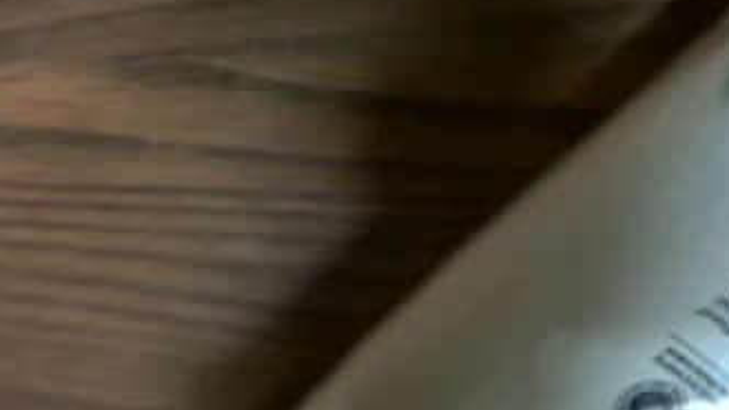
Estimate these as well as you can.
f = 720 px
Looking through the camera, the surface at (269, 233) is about 12.8 cm away.
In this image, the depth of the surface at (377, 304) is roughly 12.9 cm.
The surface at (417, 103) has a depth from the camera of 11.5 cm.
